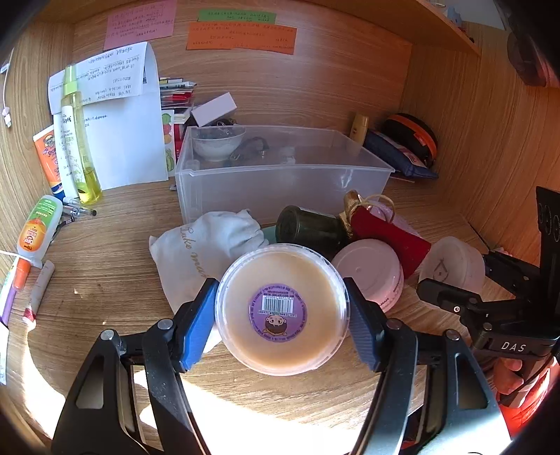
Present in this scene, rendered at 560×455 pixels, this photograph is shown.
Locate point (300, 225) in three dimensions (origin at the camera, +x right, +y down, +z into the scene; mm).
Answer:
(17, -1, 178)

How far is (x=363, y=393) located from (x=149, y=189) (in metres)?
0.353

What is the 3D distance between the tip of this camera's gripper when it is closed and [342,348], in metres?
0.078

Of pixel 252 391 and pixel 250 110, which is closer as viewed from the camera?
pixel 252 391

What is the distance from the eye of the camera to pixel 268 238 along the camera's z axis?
0.697ft

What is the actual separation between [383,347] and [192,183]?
18.1 centimetres

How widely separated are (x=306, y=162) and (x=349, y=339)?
1.028 ft

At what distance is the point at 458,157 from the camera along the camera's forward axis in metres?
0.325

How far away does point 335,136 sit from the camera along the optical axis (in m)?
0.356

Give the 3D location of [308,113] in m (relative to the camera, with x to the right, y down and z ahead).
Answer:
(0.062, -0.250, 0.428)

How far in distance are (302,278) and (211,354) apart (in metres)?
0.095

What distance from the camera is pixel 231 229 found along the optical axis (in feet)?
0.539

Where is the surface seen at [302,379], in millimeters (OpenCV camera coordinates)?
(16, 107, 122)

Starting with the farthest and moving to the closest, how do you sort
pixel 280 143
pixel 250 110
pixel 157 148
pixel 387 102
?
pixel 387 102 → pixel 250 110 → pixel 280 143 → pixel 157 148

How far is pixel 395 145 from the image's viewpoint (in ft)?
1.284

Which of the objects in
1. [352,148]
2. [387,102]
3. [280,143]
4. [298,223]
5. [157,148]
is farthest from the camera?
[387,102]

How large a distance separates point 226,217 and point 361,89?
0.465 meters

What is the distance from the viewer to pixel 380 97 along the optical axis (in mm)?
433

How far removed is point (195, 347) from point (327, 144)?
14.84 inches

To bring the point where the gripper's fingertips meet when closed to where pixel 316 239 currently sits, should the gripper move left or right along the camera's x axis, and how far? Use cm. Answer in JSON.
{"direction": "right", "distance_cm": 3.2}

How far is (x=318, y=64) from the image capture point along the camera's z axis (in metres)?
0.355

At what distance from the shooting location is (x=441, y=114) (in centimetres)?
33.5

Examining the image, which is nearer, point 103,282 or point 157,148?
point 103,282

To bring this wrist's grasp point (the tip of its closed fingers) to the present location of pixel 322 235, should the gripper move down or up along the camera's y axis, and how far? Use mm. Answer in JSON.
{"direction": "up", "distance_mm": 26}

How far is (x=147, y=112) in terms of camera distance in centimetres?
22.4

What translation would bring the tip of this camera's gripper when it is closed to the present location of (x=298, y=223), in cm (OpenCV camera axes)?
(1.6, -3.7, 4.8)

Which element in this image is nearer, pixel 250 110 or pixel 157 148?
pixel 157 148
